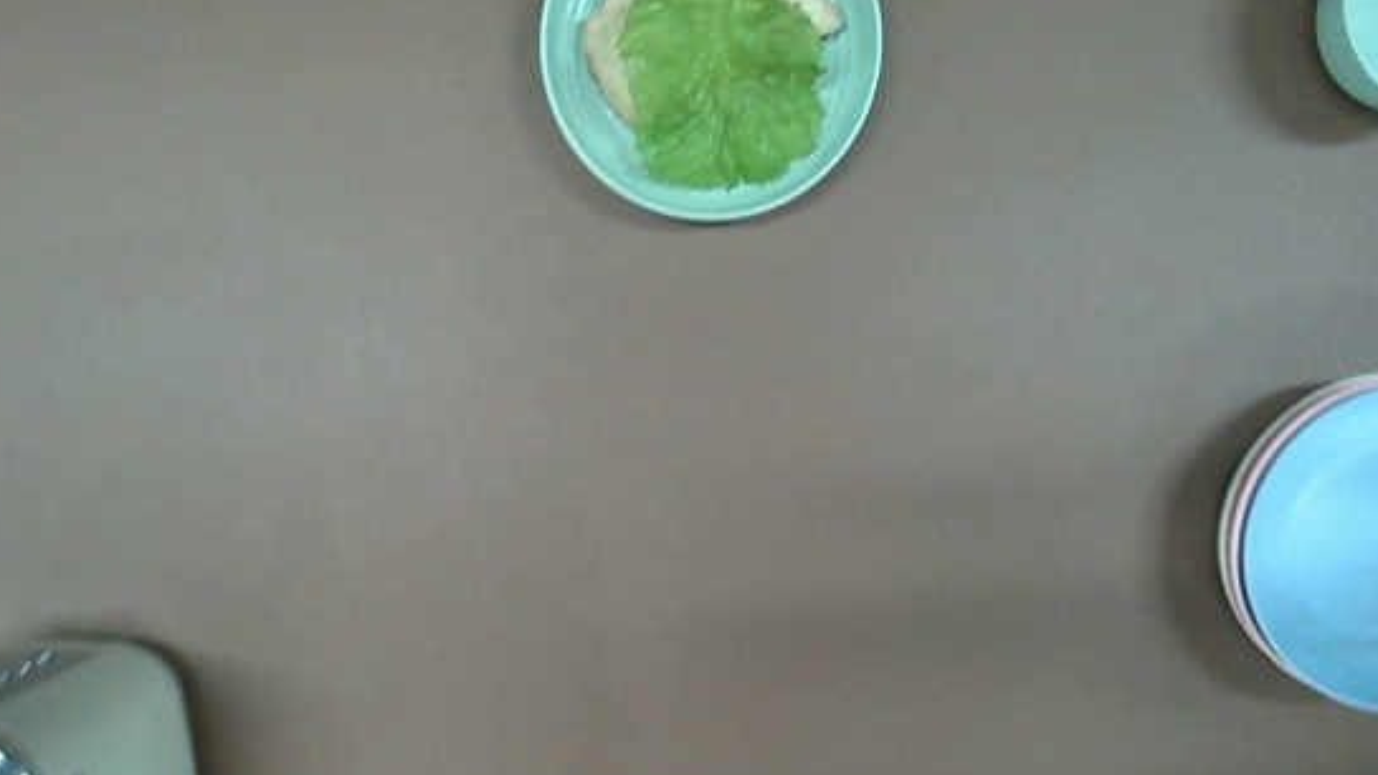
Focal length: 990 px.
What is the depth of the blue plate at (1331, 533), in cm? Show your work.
Physical span: about 17.9 cm
Opposite edges: (1329, 409), (1329, 695)
Apparent span = 695 - 409 = 286 px
Depth = focal length * physical span / apparent span = 990 * 17.9 / 286 = 62.0 cm
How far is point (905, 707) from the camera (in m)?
0.648
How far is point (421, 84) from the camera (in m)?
0.595
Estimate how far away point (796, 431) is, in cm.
62.4
